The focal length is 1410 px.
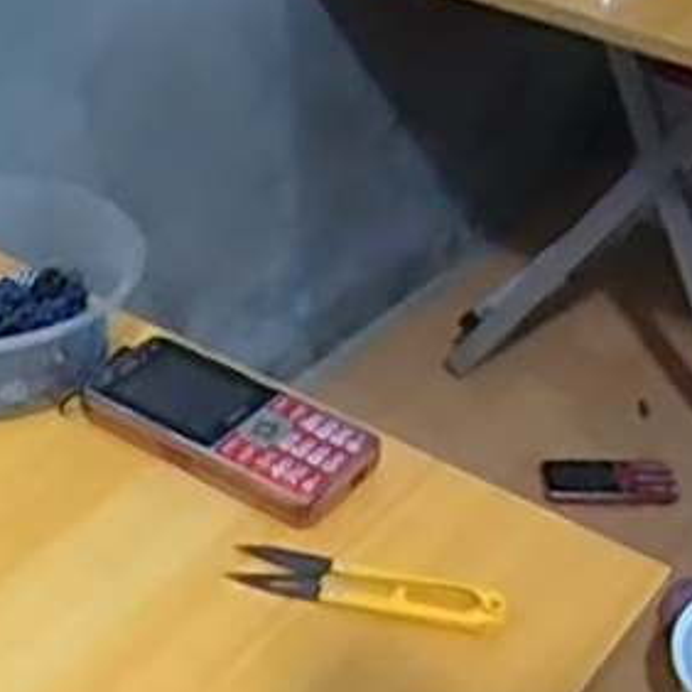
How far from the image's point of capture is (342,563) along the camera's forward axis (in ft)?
1.841

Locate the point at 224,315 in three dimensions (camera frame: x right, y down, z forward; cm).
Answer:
(-12.0, -3.0, 139.5)

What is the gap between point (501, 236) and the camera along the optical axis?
179.9cm

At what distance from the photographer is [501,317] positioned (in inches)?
56.64

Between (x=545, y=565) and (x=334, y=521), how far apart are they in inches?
3.50

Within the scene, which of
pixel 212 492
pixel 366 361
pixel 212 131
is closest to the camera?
pixel 212 492

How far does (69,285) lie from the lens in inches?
27.24

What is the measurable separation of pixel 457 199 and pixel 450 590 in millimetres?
1180

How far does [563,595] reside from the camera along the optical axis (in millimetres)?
566

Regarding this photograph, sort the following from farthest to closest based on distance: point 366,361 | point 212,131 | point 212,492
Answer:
1. point 366,361
2. point 212,131
3. point 212,492

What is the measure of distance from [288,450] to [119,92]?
667mm

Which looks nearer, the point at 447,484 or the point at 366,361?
the point at 447,484

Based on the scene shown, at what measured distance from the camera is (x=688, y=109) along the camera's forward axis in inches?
55.79

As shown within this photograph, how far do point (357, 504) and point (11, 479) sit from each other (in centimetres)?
14.9

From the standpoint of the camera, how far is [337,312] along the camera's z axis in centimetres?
152.0

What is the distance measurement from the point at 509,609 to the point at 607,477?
0.894 meters

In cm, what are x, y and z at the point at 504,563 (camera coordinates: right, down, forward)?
(6.5, 8.9, 57.3)

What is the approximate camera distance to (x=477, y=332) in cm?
152.0

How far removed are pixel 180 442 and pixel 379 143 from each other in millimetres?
934

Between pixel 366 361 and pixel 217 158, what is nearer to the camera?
pixel 217 158

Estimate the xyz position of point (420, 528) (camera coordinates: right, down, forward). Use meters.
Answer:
(0.031, 0.075, 0.577)

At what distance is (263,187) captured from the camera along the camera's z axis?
1384 mm
